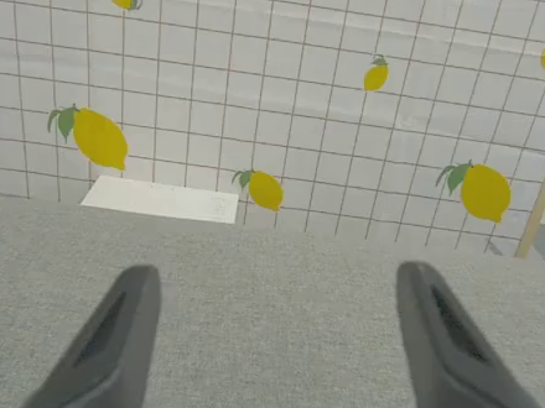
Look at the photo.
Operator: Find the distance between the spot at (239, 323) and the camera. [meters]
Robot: Around 0.31 meters.
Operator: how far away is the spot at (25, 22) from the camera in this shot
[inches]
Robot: It's about 33 inches away.
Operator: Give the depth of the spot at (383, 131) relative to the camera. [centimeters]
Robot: Approximately 89 centimeters.
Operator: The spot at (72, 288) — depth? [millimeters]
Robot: The spot at (72, 288) sits about 320 millimeters away.
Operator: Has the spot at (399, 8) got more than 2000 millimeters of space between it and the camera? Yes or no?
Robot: no
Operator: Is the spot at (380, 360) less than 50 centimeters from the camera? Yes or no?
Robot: yes
